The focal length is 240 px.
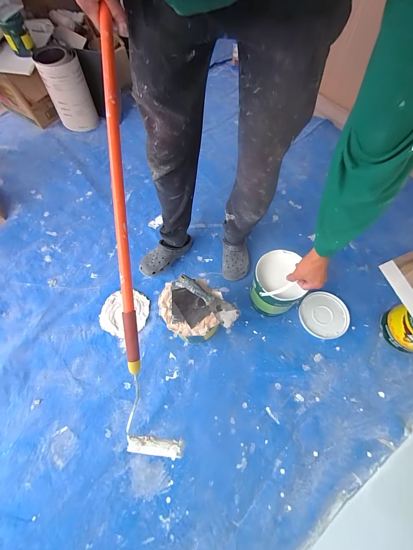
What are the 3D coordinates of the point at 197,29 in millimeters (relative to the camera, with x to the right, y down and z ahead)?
(-16, -426, 415)

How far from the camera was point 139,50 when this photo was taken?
441 mm

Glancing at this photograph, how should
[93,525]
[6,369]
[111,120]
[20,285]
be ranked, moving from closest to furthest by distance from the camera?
[111,120], [93,525], [6,369], [20,285]

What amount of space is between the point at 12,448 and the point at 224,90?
191.1 cm

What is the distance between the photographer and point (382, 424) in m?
0.717

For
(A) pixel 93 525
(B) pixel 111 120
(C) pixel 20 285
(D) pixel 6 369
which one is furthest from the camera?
(C) pixel 20 285

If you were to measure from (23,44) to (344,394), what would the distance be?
1.942 meters

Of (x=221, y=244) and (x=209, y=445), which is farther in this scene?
(x=221, y=244)

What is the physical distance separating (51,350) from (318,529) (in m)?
0.972

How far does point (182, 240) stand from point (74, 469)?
804 mm

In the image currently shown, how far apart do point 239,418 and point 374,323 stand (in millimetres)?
574

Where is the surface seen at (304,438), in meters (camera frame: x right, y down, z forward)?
(0.297, 0.495, 0.727)

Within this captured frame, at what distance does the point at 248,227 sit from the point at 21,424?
0.997 meters

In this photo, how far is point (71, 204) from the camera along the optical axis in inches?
44.67

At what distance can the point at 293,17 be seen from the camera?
1.207 feet

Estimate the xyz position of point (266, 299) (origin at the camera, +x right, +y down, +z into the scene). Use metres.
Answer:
(0.193, 0.080, 0.771)

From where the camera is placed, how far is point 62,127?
1356mm

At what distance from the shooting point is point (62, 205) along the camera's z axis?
1132 millimetres

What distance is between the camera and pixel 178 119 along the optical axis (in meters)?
0.544

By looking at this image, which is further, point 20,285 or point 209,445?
point 20,285

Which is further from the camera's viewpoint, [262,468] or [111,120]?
[262,468]

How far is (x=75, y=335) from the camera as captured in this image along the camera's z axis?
887mm

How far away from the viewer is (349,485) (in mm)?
672
